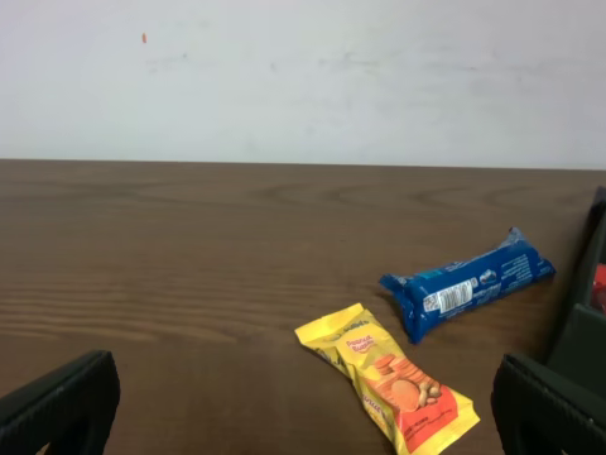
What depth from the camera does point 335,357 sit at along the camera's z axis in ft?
0.940

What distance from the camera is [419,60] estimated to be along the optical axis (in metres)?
0.535

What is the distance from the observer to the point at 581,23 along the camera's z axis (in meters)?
0.512

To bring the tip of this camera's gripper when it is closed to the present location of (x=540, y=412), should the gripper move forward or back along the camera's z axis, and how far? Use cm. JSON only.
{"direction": "back", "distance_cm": 1.9}

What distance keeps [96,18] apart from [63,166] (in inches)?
7.98

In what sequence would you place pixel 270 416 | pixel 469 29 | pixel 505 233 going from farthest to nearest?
1. pixel 469 29
2. pixel 505 233
3. pixel 270 416

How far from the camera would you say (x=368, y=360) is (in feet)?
0.853

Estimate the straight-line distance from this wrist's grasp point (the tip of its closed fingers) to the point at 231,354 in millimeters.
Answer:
216

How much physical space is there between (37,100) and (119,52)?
14.2 cm

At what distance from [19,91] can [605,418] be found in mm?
690

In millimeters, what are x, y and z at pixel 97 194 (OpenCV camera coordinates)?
(-254, -41, 504)

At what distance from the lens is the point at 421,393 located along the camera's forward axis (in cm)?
23.9

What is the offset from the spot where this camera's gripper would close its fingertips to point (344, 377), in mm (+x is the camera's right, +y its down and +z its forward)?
(29, 69, 187)

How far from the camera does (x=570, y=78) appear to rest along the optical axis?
545mm

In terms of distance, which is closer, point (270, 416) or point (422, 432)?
point (422, 432)

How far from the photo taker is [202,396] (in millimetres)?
267

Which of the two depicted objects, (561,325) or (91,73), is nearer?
(561,325)

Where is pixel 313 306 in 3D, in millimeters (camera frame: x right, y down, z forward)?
(9, 66, 342)

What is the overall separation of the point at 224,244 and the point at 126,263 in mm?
93

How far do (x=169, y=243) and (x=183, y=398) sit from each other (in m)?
0.187

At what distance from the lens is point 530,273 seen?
359 mm

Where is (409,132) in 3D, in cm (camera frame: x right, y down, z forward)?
(15.2, -13.6, 58.4)

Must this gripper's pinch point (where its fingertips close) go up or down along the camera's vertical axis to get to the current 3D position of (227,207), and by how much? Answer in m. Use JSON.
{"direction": "up", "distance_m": 0.057}

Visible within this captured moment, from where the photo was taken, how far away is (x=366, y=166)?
23.53 inches

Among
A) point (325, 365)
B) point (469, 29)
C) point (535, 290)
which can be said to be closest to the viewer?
point (325, 365)

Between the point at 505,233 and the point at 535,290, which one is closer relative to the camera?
the point at 535,290

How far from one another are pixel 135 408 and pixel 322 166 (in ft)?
1.363
